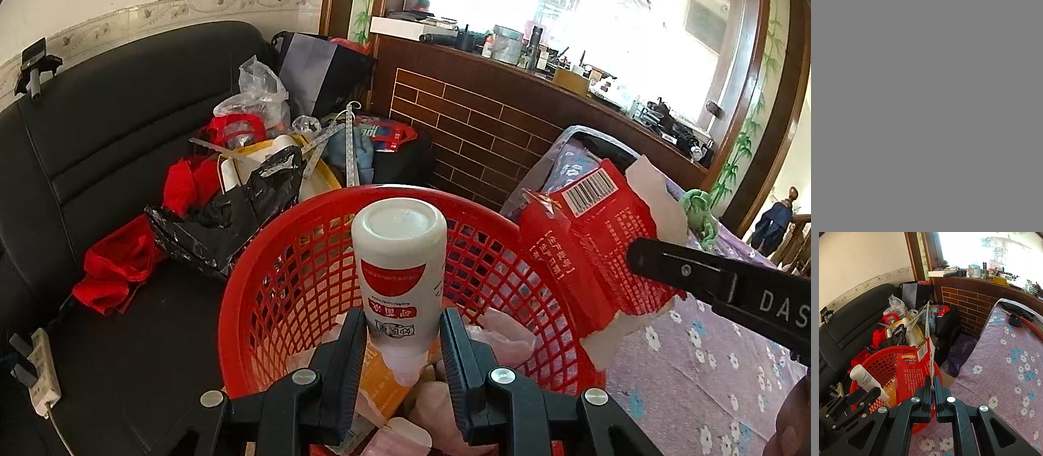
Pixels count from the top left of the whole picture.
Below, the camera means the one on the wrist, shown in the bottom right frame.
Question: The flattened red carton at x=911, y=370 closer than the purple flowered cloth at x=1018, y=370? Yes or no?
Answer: yes

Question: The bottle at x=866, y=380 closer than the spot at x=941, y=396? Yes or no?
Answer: no

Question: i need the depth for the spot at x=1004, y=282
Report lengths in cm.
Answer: 49.9 cm

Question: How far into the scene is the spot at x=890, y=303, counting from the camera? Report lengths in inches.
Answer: 34.6 in

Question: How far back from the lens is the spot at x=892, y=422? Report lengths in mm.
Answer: 58 mm

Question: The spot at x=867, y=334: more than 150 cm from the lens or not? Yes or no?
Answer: no

